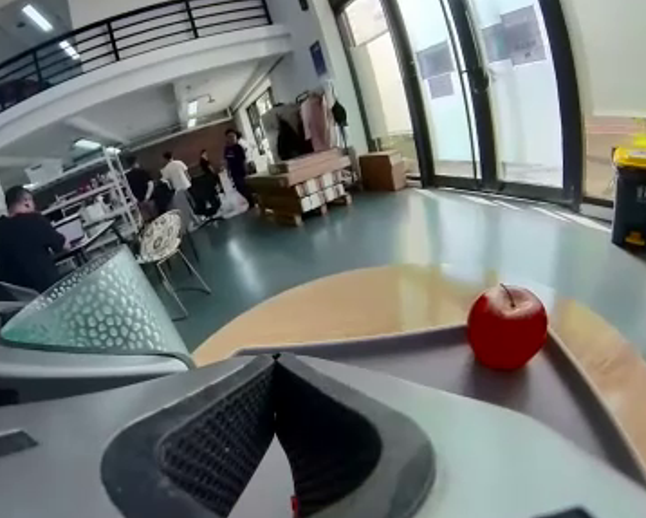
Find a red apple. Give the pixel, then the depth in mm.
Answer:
[507,325], 241 mm

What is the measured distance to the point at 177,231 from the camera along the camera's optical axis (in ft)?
5.732

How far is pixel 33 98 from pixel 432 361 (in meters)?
4.819

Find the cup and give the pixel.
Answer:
[96, 300]

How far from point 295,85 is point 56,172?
417.3 cm

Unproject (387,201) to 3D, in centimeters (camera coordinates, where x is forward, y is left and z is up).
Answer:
(298.0, -71.7, 62.4)

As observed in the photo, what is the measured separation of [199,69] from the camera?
3040 mm

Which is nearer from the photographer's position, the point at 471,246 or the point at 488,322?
the point at 488,322

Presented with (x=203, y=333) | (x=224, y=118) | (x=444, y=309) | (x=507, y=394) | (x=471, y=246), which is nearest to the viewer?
(x=507, y=394)

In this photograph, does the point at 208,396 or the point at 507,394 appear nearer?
the point at 208,396

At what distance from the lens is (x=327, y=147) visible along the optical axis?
325.6 centimetres

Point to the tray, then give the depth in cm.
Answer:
[408, 343], 32.1 cm

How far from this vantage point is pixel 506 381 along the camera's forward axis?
0.250 metres

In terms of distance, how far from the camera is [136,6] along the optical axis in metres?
2.366

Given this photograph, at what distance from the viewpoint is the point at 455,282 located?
17.25 inches

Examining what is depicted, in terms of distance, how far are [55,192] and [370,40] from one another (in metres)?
5.170

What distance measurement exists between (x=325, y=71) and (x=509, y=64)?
2.301m

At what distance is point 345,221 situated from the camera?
109.24 inches

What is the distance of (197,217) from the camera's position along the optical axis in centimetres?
410.8

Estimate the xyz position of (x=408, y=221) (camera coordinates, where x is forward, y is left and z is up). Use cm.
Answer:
(240.7, -76.5, 32.4)
